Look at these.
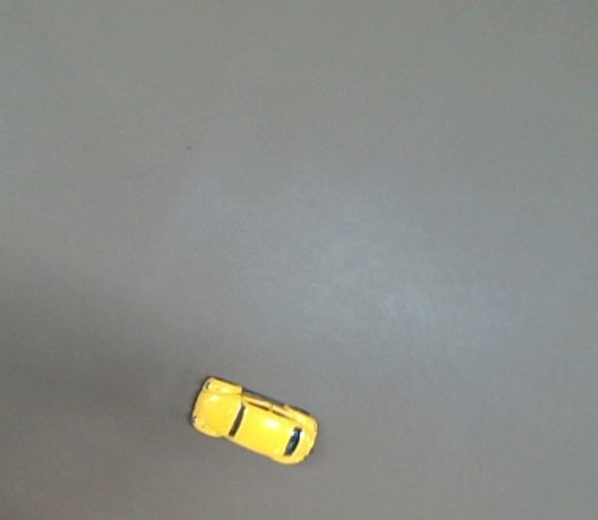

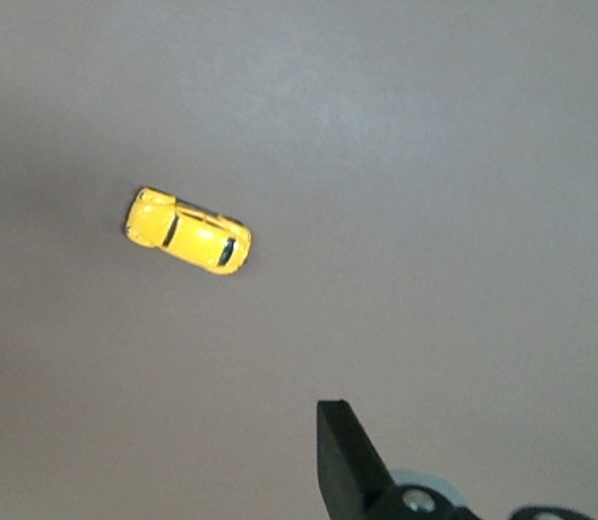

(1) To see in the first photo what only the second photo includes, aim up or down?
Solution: Down.
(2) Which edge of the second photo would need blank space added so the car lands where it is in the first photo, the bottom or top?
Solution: Top.
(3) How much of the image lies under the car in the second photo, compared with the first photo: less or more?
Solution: More.
